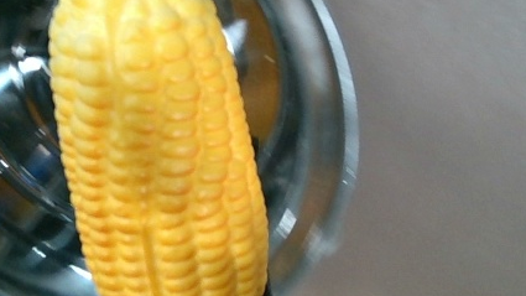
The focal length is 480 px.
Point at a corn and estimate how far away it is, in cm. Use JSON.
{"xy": [156, 141], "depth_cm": 9.2}
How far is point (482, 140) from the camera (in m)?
0.319
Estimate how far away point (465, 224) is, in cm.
34.1
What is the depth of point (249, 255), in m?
0.108
